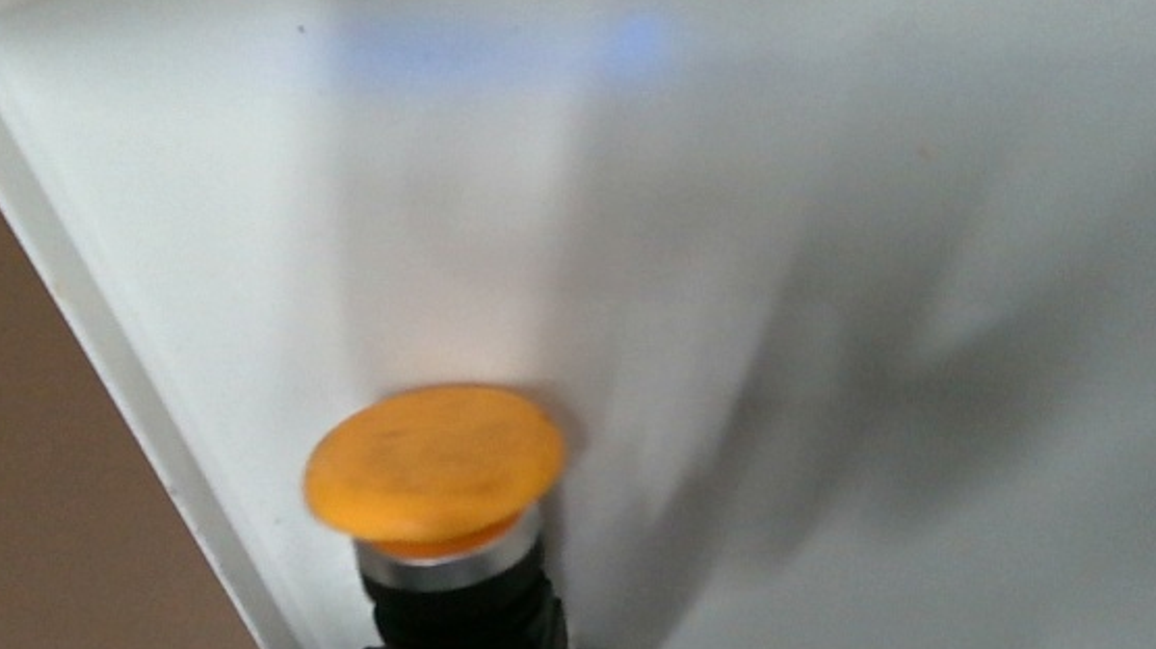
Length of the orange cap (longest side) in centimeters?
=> 4.0 centimetres
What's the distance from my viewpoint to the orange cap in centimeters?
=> 12.1 centimetres
